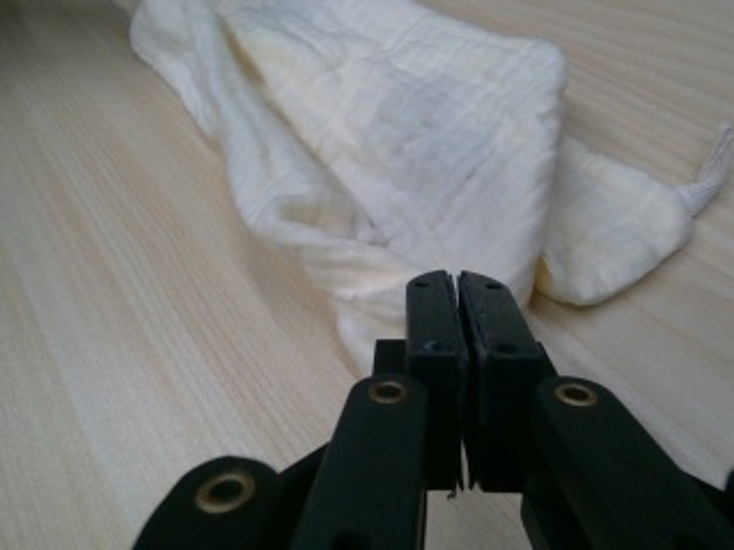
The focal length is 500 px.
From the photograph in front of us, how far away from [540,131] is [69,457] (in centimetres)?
18.0

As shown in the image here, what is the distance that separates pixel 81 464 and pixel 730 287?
19.1 centimetres

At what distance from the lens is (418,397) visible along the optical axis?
70mm

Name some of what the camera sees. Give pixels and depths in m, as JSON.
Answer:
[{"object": "cloth", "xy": [400, 127], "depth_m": 0.191}]

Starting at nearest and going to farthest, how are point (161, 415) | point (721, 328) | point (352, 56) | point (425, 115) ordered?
1. point (721, 328)
2. point (161, 415)
3. point (425, 115)
4. point (352, 56)

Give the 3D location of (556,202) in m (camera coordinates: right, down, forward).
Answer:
(0.063, -0.024, 0.160)

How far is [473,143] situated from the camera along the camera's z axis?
0.589 feet

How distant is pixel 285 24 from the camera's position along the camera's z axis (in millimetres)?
240

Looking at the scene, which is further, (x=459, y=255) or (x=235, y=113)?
(x=235, y=113)

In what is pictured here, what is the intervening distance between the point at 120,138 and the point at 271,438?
15.6cm

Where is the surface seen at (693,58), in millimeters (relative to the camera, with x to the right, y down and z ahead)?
(127, -84, 184)

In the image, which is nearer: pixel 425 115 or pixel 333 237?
pixel 333 237

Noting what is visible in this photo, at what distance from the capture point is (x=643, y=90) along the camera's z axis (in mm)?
180

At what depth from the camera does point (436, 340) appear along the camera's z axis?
8.0 centimetres

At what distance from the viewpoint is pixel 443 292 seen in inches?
3.97

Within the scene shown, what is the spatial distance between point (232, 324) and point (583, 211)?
0.387 ft

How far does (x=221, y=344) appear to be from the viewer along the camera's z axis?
0.16 meters

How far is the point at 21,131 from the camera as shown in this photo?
240 millimetres
